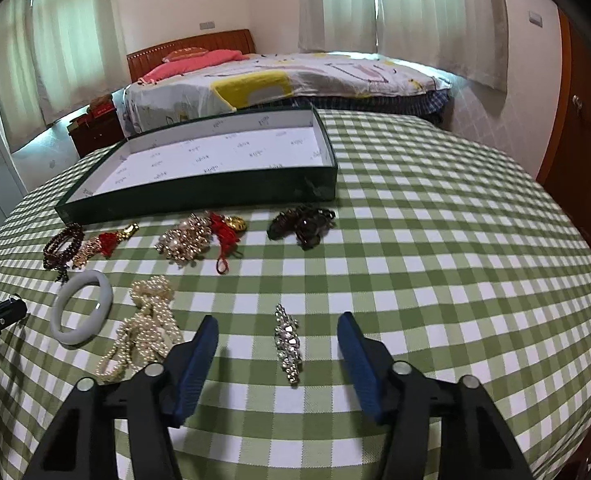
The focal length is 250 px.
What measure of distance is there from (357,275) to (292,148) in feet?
0.674

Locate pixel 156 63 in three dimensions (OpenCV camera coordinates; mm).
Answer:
(-1275, -1743, 1688)

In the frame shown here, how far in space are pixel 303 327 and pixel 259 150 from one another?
24.4cm

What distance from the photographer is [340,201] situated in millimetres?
222

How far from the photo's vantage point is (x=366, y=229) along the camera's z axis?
19.5 centimetres

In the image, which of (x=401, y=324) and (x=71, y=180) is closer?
(x=401, y=324)

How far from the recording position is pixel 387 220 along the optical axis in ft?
0.664

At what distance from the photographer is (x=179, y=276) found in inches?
6.51

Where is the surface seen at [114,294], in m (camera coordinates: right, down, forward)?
(-0.139, 0.040, 0.154)

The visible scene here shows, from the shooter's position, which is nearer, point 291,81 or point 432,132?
point 432,132

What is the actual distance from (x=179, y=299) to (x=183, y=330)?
2.4cm

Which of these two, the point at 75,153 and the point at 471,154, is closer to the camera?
the point at 471,154

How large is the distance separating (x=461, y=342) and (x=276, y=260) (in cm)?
13.6

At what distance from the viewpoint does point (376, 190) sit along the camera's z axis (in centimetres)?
23.5

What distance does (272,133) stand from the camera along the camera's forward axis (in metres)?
0.352

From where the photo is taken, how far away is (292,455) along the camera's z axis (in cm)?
8.4

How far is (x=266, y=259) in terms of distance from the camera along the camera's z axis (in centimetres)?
17.5

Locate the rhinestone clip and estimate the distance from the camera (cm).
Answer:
(287, 348), 12.4 cm
